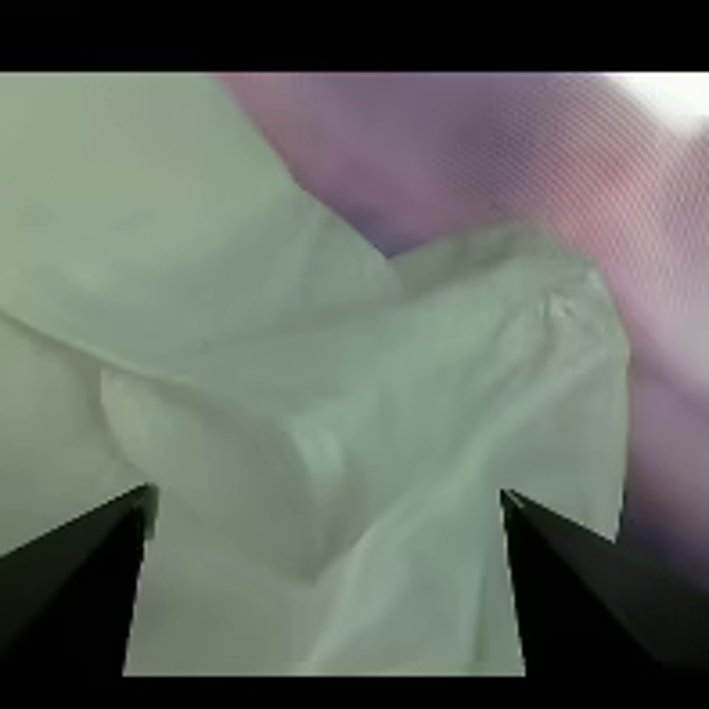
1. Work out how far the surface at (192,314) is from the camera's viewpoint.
The surface at (192,314) sits 10.2in from the camera.
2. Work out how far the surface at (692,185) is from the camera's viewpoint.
The surface at (692,185) sits 10.6in from the camera.
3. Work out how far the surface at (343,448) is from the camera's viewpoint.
The surface at (343,448) sits 10.4in from the camera.
